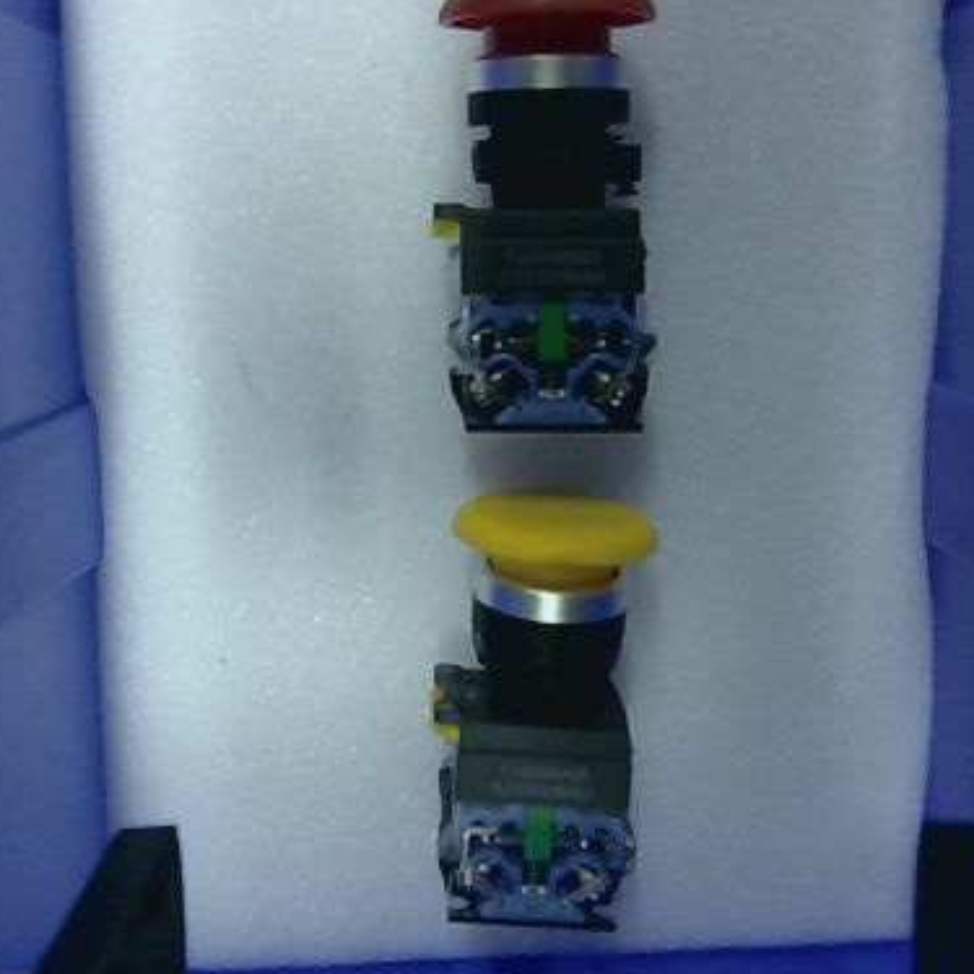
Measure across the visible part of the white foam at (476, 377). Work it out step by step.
Real span: about 15.9 cm
Endpoints: (92, 377), (925, 377)
Span in the image = 925 - 92 = 833 px
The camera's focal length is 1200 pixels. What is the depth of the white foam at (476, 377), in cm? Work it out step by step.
Depth = focal length * real span / span in the image = 1200 * 15.9 / 833 = 22.9 cm
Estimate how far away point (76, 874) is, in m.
0.223
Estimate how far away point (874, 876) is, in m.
0.243
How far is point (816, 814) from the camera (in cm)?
24.2
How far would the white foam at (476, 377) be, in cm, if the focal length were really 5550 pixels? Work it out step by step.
Depth = focal length * real span / span in the image = 5550 * 15.9 / 833 = 105.9 cm
